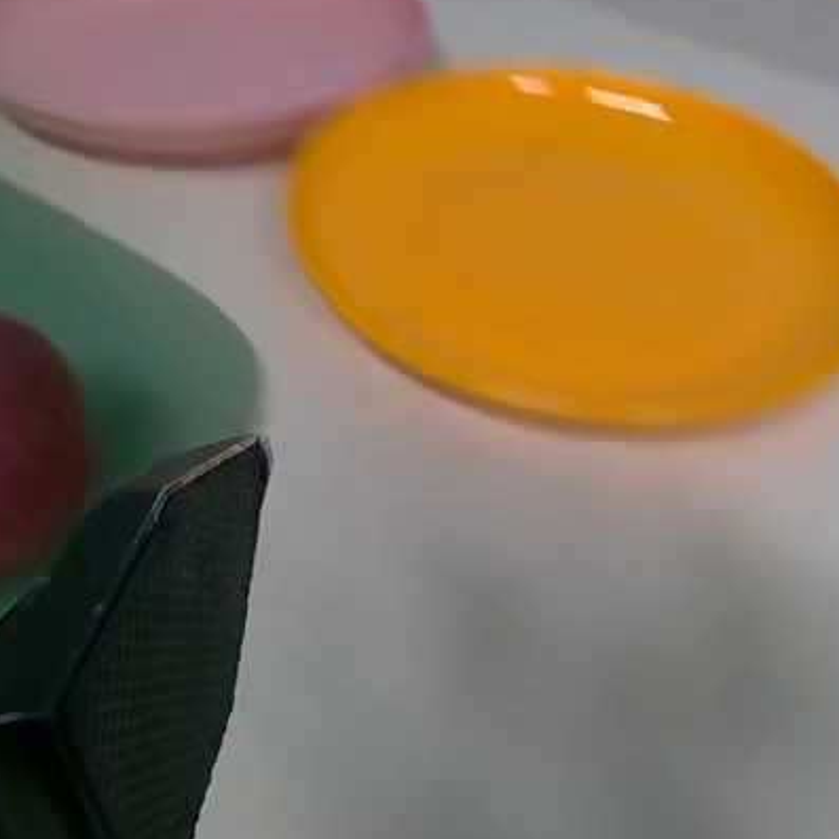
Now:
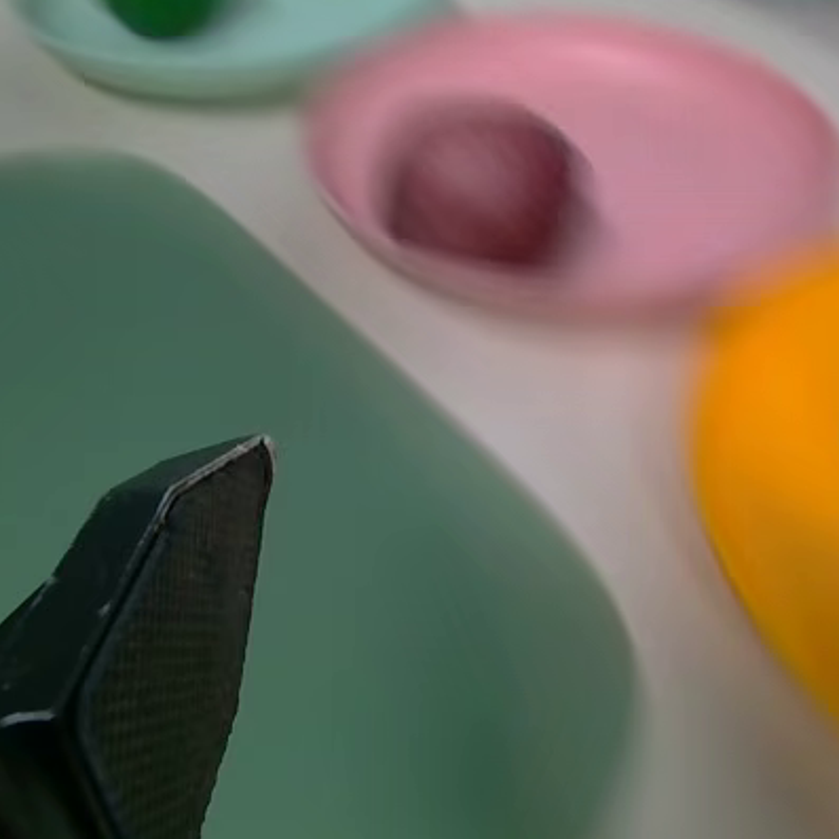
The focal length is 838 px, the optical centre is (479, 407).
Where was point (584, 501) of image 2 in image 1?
[208, 274]
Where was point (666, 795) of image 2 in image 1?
[271, 430]
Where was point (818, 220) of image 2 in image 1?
[397, 68]
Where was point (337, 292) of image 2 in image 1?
out of view
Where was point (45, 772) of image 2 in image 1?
on the gripper
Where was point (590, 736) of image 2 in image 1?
[212, 407]
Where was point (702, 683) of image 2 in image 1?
[299, 365]
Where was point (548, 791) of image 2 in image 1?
[179, 442]
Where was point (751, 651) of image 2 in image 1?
[336, 341]
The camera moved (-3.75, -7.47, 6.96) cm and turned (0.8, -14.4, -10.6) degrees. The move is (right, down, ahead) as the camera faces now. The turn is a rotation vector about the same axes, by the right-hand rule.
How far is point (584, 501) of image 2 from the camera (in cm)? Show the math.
Same point in image 1: (208, 274)
Lens distortion: small
With the camera's turn undone = (208, 274) rotated by (-0.8, 14.4, 10.6) degrees = (453, 265)
Parallax in y = 265 - 501 = -236 px
Pixels from centre = 265 - 407 = -142 px
Depth = (focal length * move down - pixels from centre * move ahead) / parallax = (838 * (-7.47) - (-142) * 6.96) / (-236) = (-6259.86 - (-988.32)) / (-236) = -5271.54 / (-236) = 22.3 cm
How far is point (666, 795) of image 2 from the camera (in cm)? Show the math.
Same point in image 1: (271, 430)
Lens distortion: small
With the camera's turn undone = (271, 430) rotated by (-0.8, 14.4, 10.6) degrees = (483, 422)
Parallax in y = 422 - 795 = -373 px
Pixels from centre = 422 - 407 = 15 px
Depth = (focal length * move down - pixels from centre * move ahead) / parallax = (838 * (-7.47) - 15 * 6.96) / (-373) = (-6259.86 - 104.4) / (-373) = -6364.26 / (-373) = 17.1 cm
